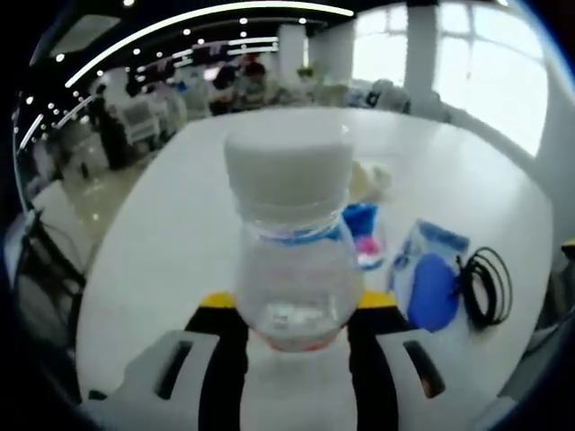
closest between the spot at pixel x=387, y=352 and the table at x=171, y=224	The spot at pixel x=387, y=352.
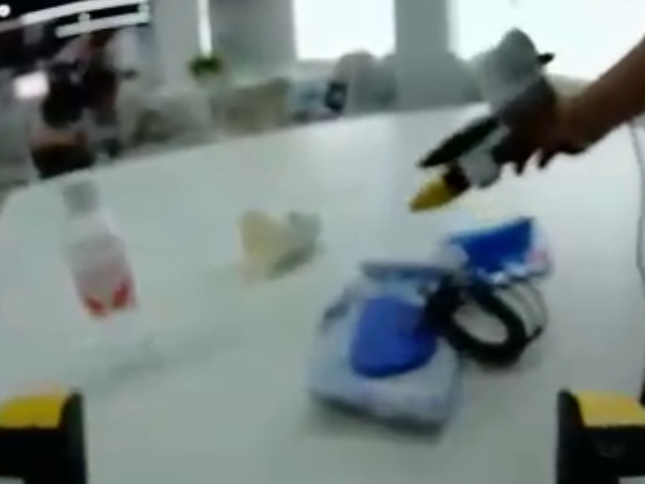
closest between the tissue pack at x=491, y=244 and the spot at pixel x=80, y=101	The tissue pack at x=491, y=244.
